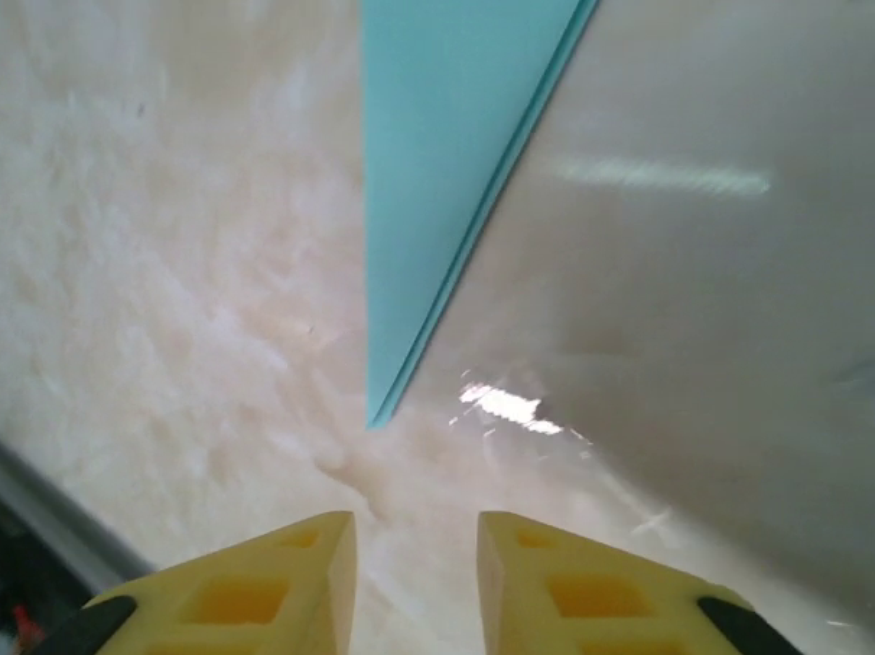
| sideways alignment to the paper located at (467,49) | right: 10mm |
| the paper located at (467,49) ahead of fingertips along the approach axis | 53mm |
| up-down alignment to the paper located at (467,49), tool frame | up: 73mm |
